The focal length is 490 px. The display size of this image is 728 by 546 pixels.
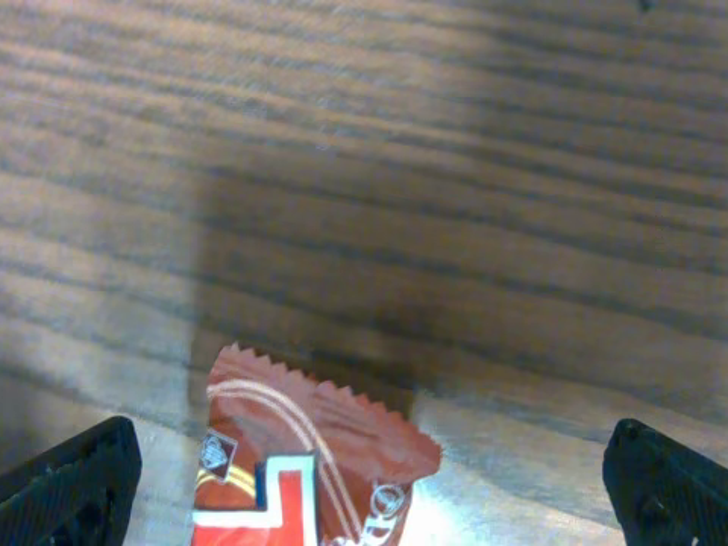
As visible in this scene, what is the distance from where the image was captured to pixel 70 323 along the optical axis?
11.2cm

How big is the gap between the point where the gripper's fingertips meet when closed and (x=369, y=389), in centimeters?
1.6

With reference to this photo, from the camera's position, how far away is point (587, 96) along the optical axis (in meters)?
0.102

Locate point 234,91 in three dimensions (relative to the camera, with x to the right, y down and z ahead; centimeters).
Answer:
(-2.8, -3.9, 10.6)

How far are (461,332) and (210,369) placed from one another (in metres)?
0.057

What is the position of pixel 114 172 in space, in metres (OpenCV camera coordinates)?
(-0.055, -0.022, 0.109)

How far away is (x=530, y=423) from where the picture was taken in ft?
0.351

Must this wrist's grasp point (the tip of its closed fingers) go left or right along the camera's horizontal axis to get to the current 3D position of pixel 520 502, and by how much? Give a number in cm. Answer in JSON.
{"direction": "right", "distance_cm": 3.5}

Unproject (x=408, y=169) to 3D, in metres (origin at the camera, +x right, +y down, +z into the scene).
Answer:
(0.010, -0.022, 0.105)

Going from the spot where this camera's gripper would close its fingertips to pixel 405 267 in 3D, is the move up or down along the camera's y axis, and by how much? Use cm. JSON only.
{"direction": "up", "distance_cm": 3.5}

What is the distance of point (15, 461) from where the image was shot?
11.5 centimetres

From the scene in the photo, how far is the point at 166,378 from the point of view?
0.367 ft

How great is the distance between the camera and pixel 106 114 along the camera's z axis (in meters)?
0.108

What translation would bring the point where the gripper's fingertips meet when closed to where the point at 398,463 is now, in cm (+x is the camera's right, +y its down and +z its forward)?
(0.7, 0.2, -0.2)

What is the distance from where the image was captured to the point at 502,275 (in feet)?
0.345

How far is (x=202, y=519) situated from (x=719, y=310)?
0.114 meters

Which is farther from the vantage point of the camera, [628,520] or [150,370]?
[150,370]

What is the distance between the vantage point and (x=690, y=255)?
10.3 cm

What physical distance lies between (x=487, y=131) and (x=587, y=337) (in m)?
0.049

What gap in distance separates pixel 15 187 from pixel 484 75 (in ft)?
0.349

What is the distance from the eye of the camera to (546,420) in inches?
4.21

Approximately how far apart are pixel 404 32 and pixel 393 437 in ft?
0.272
